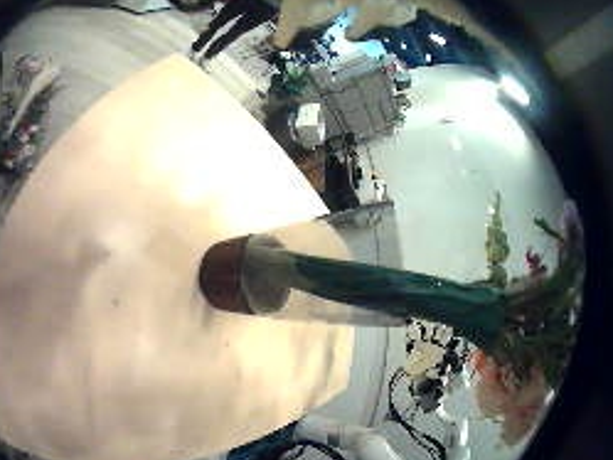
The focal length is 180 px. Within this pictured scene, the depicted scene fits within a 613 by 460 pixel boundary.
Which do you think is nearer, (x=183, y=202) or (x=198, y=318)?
(x=198, y=318)

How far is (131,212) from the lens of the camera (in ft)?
0.521

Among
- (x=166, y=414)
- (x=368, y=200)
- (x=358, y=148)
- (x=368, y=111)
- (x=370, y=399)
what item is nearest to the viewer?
(x=166, y=414)

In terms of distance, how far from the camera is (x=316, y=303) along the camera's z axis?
14.9 centimetres

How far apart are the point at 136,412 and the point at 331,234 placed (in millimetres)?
309

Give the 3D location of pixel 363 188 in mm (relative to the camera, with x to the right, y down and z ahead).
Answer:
(513, -378, 1687)

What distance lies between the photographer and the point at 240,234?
321mm

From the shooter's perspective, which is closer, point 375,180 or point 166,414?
point 166,414

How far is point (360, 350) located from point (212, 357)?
1.357 meters

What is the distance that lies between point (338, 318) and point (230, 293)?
0.424ft

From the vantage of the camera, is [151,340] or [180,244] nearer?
[151,340]

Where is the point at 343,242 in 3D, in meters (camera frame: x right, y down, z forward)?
(0.029, 0.009, 0.146)

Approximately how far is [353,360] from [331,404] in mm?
400

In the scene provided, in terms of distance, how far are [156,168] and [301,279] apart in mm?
245

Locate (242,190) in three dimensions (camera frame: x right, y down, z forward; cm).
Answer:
(-12.3, -8.2, 35.1)

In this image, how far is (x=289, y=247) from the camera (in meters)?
0.173

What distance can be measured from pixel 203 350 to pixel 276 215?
33.1 cm

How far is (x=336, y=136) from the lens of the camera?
81.25 inches

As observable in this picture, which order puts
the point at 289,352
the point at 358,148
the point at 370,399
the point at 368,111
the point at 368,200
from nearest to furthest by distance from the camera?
1. the point at 289,352
2. the point at 370,399
3. the point at 368,200
4. the point at 368,111
5. the point at 358,148

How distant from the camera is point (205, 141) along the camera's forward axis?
28.9 cm

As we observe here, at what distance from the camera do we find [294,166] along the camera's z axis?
587 millimetres

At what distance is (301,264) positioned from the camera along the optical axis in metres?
0.156

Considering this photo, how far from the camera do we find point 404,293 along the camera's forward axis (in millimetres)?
122
